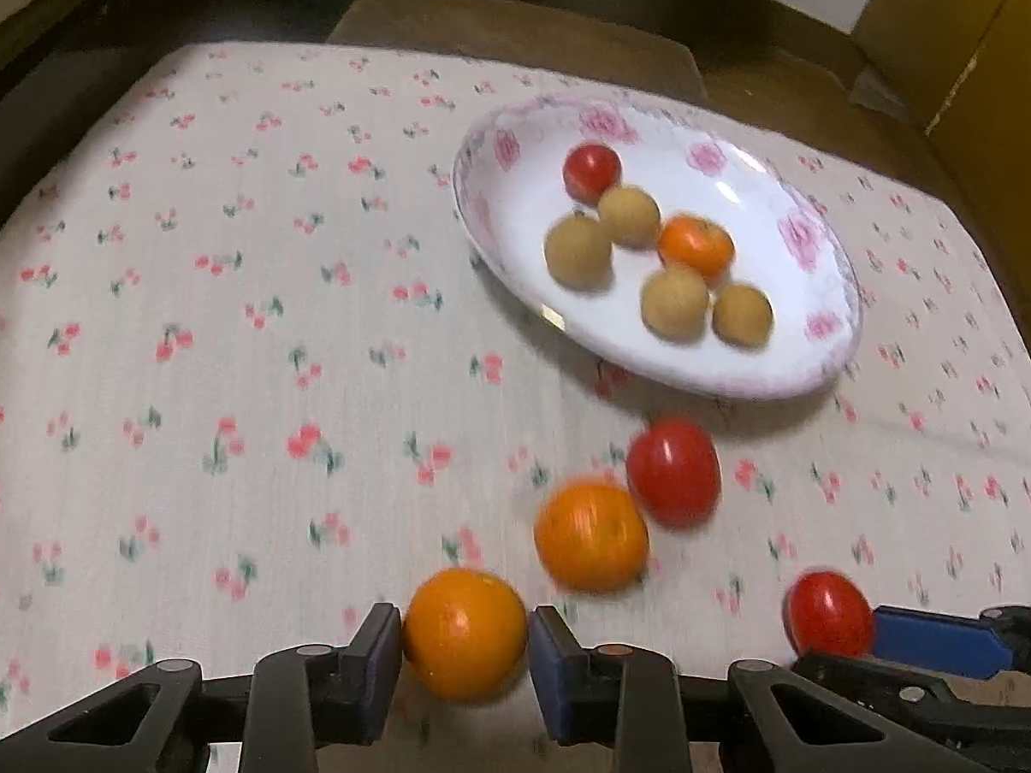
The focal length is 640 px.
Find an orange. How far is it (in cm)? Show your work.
Location: (463, 621)
Edge pixels: (465, 569), (465, 700)
Size in the image = 700 - 569 = 131 px
True size ≈ 3.2 cm
Depth = focal length · true size / size in the image = 640 · 3.2 / 131 = 15.6 cm
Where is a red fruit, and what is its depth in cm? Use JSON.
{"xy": [672, 458], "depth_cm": 19.6}
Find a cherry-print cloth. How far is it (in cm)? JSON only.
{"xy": [230, 389], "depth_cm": 20.9}
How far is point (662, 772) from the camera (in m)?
0.068
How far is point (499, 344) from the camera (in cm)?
23.7
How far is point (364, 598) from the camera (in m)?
0.187
